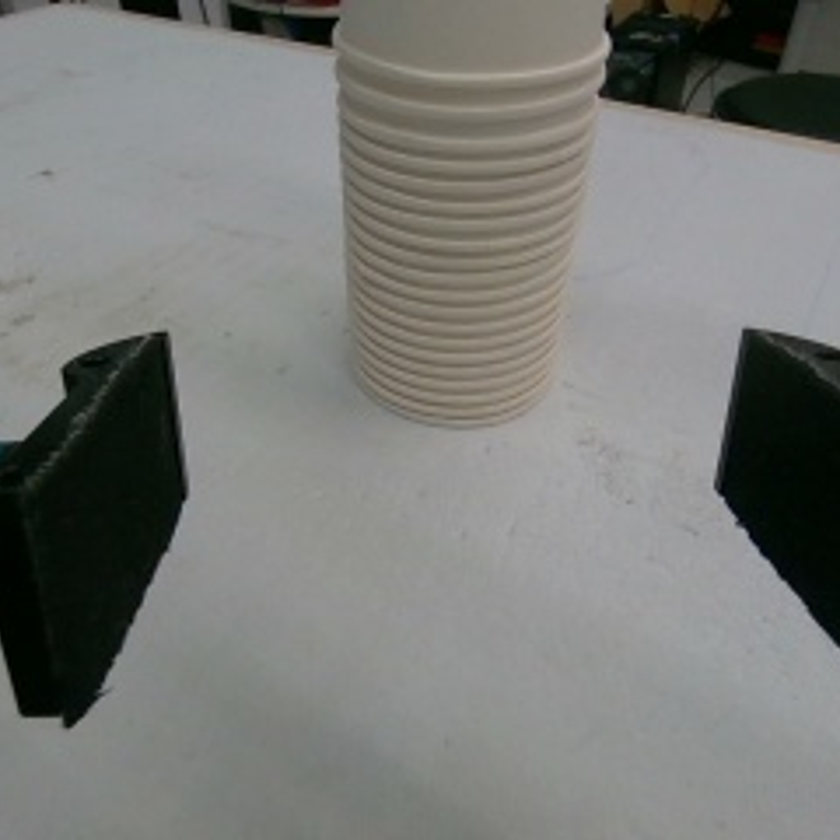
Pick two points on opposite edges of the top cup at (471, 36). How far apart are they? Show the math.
True span ~ 6.7 cm
Opposite edges: (337, 36), (603, 36)
Span in the image = 603 - 337 = 266 px
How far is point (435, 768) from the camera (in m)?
0.17
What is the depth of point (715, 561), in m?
0.20
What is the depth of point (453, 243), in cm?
20.2
